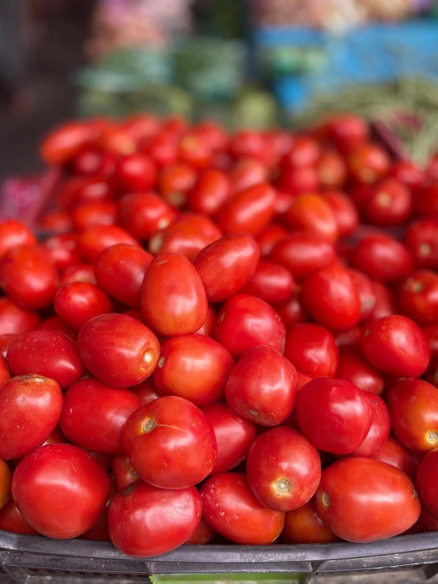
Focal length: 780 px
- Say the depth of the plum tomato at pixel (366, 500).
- 48.7 cm.
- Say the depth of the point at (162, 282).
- 53.4 cm.
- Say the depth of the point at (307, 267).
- 63.3 cm.
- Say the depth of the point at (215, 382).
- 53.1 cm.
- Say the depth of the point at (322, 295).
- 59.2 cm.
